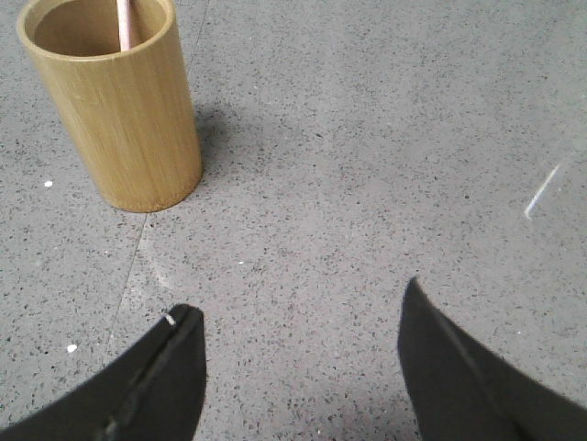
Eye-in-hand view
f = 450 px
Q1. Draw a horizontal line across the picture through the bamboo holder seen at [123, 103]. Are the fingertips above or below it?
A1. below

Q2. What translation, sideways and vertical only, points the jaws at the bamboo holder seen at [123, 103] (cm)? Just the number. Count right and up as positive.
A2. (-9.6, 3.8)

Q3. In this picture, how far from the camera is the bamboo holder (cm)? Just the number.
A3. 24.9

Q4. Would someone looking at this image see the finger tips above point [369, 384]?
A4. yes

